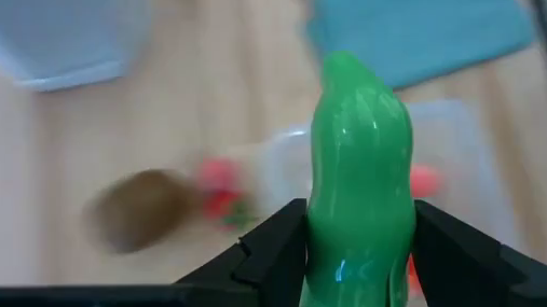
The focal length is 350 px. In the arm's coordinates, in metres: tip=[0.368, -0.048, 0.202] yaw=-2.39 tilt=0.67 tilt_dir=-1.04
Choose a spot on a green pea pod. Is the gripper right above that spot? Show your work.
Green pea pod: at (360, 214)
Spot straight below the gripper: (358, 214)
Gap right in the picture ~ -0.005 m
Gap up in the picture ~ -0.004 m
Picture right, in the arm's axes = (cos(yaw), sin(yaw)) = (cos(-2.39), sin(-2.39)) = (-0.731, -0.683)
Picture up, in the arm's axes = (-sin(yaw), cos(yaw)) = (0.683, -0.731)
Move = gap right * picture right + gap up * picture up = -0.005 * (-0.731, -0.683) + (-0.004) * (0.683, -0.731) = (0.001, 0.006) m
Target = tip + move = (0.368, -0.048) + (0.001, 0.006) = (0.369, -0.042) m
Length of the move = sqrt(0.001**2 + 0.006**2) = 0.006 m
Lined up (within 0.02 m)? 0.006 < 0.02, so yes
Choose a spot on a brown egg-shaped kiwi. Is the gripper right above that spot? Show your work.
Brown egg-shaped kiwi: at (140, 208)
Spot straight below the gripper: (358, 214)
Gap right in the picture ~ -0.117 m
Gap up in the picture ~ 0.022 m
Picture right, in the arm's axes = (cos(yaw), sin(yaw)) = (cos(-2.39), sin(-2.39)) = (-0.731, -0.683)
Picture up, in the arm's axes = (-sin(yaw), cos(yaw)) = (0.683, -0.731)
Move = gap right * picture right + gap up * picture up = -0.117 * (-0.731, -0.683) + 0.022 * (0.683, -0.731) = (0.101, 0.064) m
Target = tip + move = (0.368, -0.048) + (0.101, 0.064) = (0.469, 0.016) m
Length of the move = sqrt(0.101**2 + 0.064**2) = 0.120 m
Lined up (within 0.02 m)? 0.120 >= 0.02, so no
